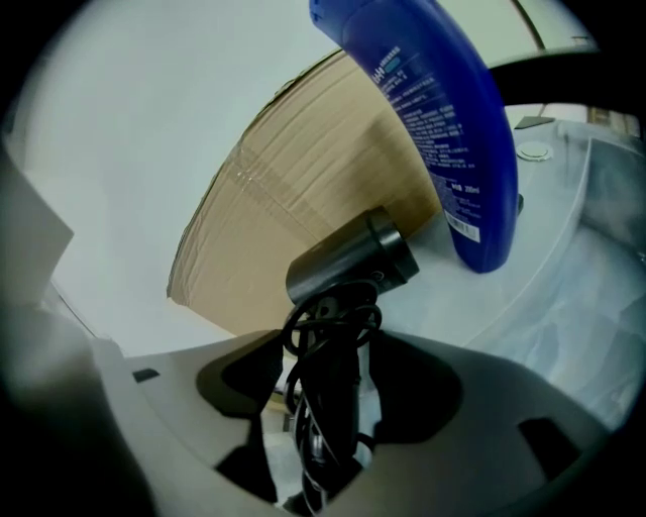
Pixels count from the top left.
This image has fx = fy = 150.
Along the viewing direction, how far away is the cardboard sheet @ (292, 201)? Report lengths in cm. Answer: 15.0 centimeters
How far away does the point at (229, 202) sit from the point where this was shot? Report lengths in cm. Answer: 14.8 centimeters
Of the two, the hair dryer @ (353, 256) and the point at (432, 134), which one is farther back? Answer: the hair dryer @ (353, 256)
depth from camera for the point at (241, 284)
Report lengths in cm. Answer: 20.4 centimeters
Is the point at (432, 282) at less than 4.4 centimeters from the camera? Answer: no
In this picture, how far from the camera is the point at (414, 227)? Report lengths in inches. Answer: 6.4 inches
